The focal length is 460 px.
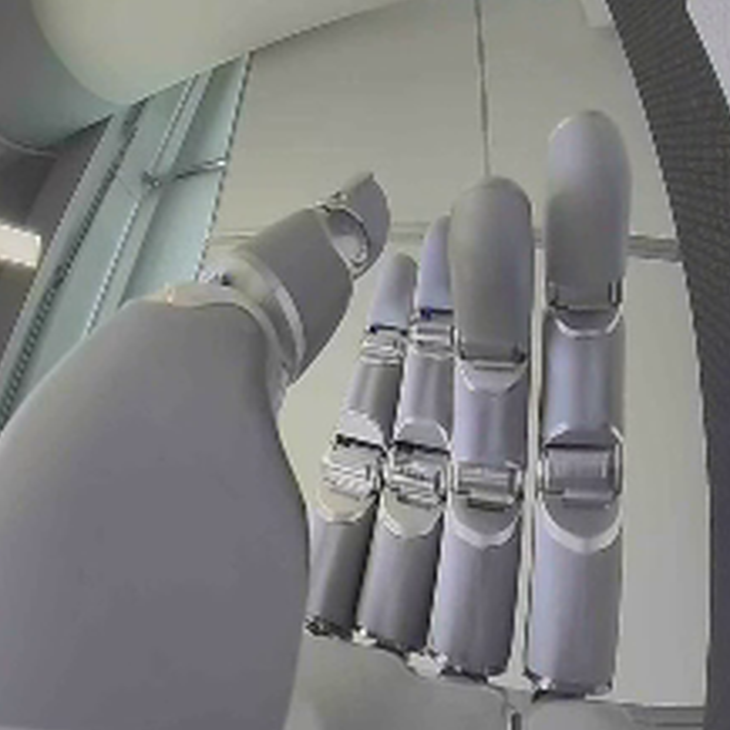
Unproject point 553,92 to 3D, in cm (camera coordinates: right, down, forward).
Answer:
(65.0, -71.1, 139.7)

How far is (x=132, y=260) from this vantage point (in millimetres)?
1877

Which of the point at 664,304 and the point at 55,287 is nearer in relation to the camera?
the point at 664,304

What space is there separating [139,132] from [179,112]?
0.232 metres

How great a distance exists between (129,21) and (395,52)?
3.278 ft

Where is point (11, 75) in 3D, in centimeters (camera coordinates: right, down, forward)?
(-130.3, -91.9, 127.6)

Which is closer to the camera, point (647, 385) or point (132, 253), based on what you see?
point (647, 385)

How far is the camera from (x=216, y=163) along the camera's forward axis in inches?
74.08

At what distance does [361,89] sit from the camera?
1665 millimetres

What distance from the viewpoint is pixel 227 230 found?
1.603 metres

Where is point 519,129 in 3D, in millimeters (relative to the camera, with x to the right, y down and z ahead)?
(513, -594, 1389)

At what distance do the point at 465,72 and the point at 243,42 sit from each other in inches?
30.61

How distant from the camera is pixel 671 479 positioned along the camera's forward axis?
1.028 meters

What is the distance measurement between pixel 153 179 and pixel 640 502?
2139 millimetres

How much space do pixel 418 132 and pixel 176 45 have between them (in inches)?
33.40

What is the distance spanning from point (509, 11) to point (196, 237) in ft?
4.792

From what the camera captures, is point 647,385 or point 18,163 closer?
point 647,385

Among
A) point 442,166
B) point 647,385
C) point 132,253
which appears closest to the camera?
point 647,385

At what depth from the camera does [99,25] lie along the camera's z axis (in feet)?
3.980

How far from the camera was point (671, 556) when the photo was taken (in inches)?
38.35

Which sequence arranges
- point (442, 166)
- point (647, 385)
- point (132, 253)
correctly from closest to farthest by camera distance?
point (647, 385) → point (442, 166) → point (132, 253)

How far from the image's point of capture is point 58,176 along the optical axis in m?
1.705

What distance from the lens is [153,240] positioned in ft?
6.179
